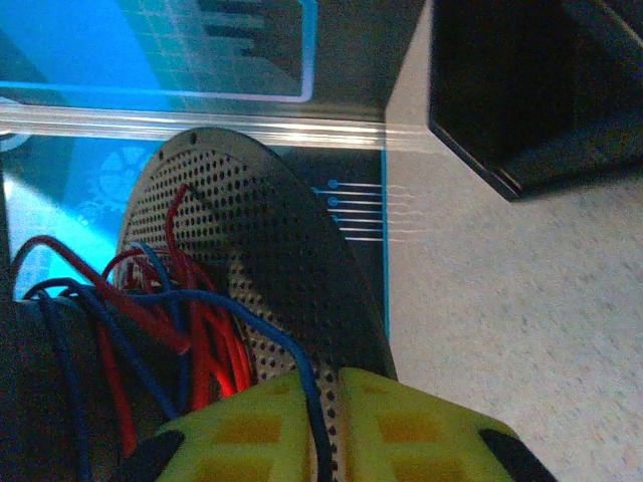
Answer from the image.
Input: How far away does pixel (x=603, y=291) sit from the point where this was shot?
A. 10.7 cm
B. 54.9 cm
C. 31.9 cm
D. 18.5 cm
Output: D
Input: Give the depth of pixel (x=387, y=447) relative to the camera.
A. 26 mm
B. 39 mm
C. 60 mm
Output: C
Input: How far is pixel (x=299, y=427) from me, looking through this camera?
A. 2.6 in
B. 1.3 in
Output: A
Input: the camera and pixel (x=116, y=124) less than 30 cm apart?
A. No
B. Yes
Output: A
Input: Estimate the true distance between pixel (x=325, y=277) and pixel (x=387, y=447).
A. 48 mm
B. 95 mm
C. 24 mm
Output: A
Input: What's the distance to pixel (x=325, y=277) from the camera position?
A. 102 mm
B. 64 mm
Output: A
